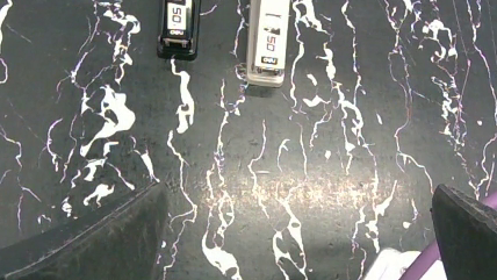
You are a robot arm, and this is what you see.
Q: how far is the stapler away from the gripper tips
A: 25.0 cm.
